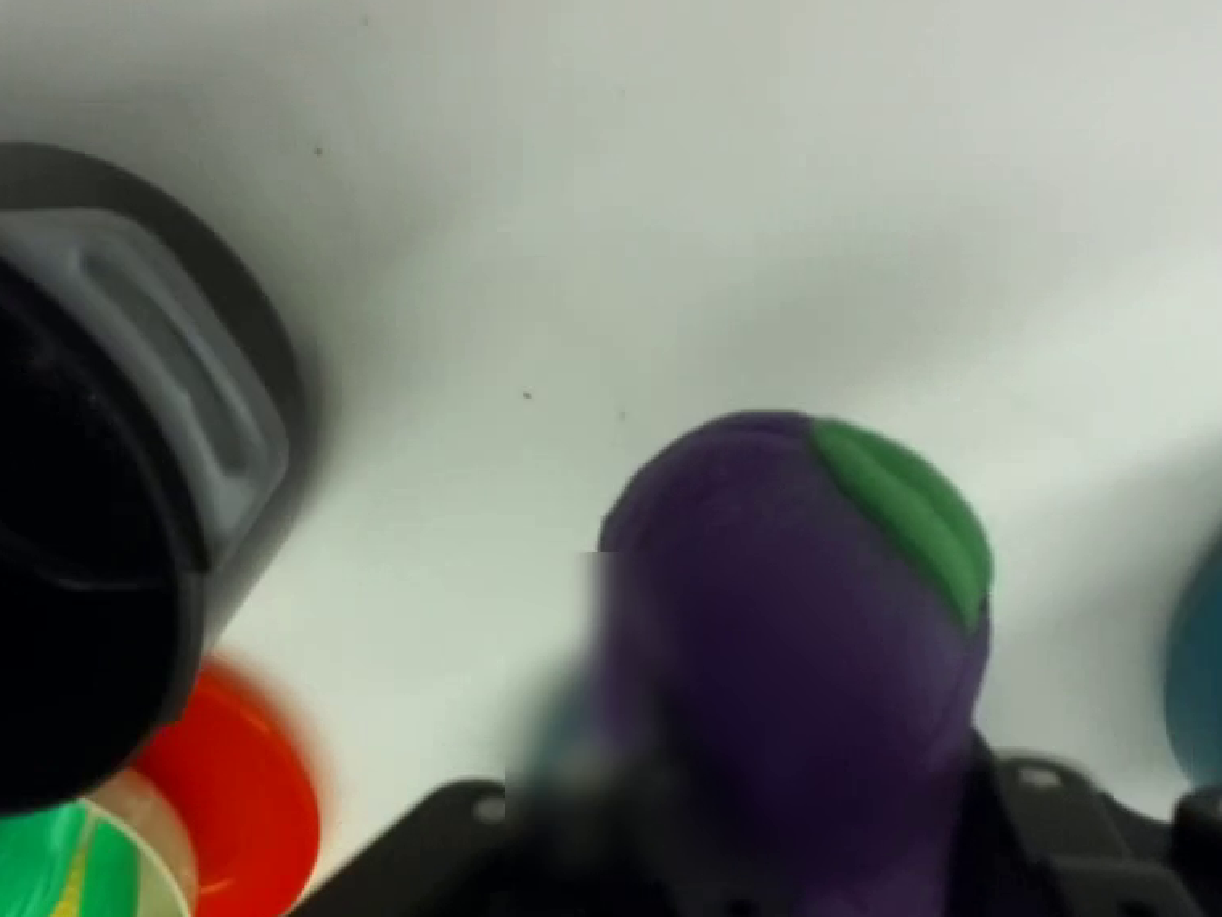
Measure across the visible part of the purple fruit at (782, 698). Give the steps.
True size ≈ 4.7 cm
Edges: (587, 674), (972, 722)
Apparent size = √((972 − 587)² + (722 − 674)²) = 388 px
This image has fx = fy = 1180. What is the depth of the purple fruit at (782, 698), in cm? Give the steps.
Depth = focal length × true size / apparent size = 1180 × 4.7 / 388 = 14.3 cm
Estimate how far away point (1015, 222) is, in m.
0.24
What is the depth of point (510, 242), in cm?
24.9
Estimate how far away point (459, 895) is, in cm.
10.7
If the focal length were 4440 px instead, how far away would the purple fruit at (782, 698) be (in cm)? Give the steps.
Depth = focal length × true size / apparent size = 4440 × 4.7 / 388 = 53.8 cm
